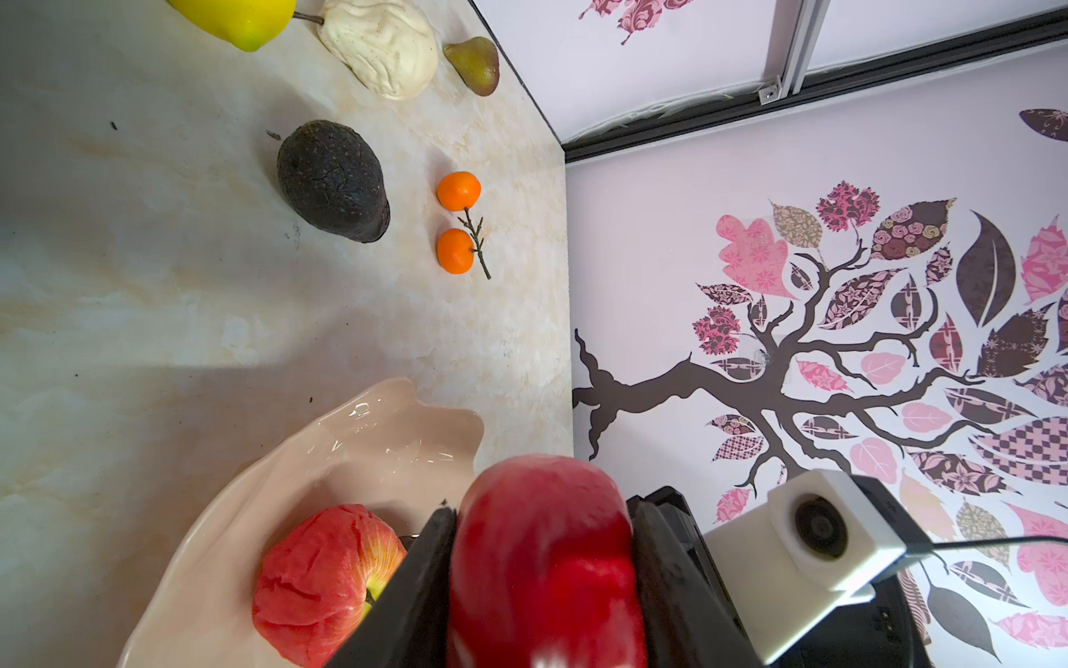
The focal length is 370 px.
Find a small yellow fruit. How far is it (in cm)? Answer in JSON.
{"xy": [242, 21], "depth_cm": 18.3}
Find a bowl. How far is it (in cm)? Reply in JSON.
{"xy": [387, 453], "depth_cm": 26.7}
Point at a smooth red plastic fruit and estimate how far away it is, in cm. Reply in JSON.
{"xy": [543, 588], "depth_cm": 6.9}
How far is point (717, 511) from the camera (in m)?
0.667
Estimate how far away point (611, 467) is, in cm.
75.1
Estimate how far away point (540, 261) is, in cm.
63.1
